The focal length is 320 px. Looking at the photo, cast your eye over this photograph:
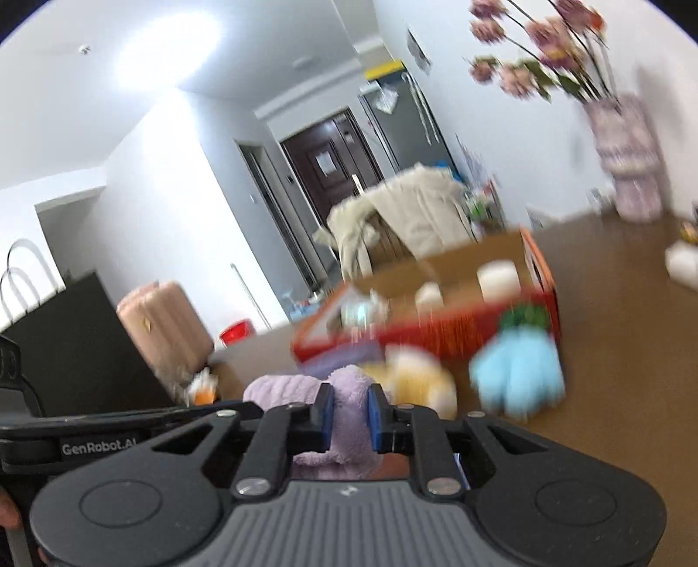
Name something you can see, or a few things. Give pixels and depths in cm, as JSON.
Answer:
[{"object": "blue plush", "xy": [517, 371], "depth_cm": 25.0}, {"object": "yellow-white plush", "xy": [415, 375], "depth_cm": 26.1}]

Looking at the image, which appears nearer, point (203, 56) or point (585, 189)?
point (585, 189)

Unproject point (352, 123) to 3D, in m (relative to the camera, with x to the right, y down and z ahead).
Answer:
(0.012, -2.750, 4.106)

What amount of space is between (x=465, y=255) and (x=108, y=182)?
3840mm

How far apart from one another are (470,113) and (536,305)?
1.731 meters

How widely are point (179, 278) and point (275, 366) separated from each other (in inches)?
117.10

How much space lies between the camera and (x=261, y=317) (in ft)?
10.120

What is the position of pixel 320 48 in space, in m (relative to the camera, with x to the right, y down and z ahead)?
(-0.347, -3.020, 2.749)

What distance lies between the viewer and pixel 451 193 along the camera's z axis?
1.039 meters

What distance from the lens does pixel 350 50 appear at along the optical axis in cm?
307.4

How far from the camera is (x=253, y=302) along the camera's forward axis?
3.028m

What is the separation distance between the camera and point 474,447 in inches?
3.04

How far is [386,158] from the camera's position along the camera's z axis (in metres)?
4.263

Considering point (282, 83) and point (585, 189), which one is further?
point (282, 83)

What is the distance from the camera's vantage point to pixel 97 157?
7.865 feet

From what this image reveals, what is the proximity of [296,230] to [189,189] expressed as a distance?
1795 mm

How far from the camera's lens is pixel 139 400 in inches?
18.02

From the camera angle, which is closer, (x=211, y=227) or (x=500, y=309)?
(x=500, y=309)
